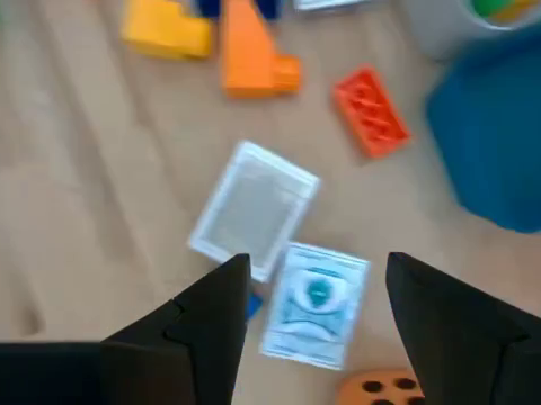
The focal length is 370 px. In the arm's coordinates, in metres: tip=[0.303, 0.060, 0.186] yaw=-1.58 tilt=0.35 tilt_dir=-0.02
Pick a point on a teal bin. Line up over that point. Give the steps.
Teal bin: pixel (534, 124)
Going straight down, the gripper lands at: (295, 227)
Gap right in the image ≈ 0.200 m
Gap up in the image ≈ 0.086 m
Image right, in the arm's axes = (cos(yaw), sin(yaw)) = (cos(-1.58), sin(-1.58)) = (-0.009, -1.000)
Image up, in the arm's axes = (-sin(yaw), cos(yaw)) = (1.000, -0.009)
Move = gap right × image right + gap up × image up = 0.200 × (-0.009, -1.000) + 0.086 × (1.000, -0.009) = (0.084, -0.201) m
New position = tip + move = (0.303, 0.060) + (0.084, -0.201) = (0.387, -0.141) m
Length of the move = √(0.084² + (-0.201)²) = 0.218 m
Lined up before moving (within 0.02 m)? 0.218 ≥ 0.02, so no
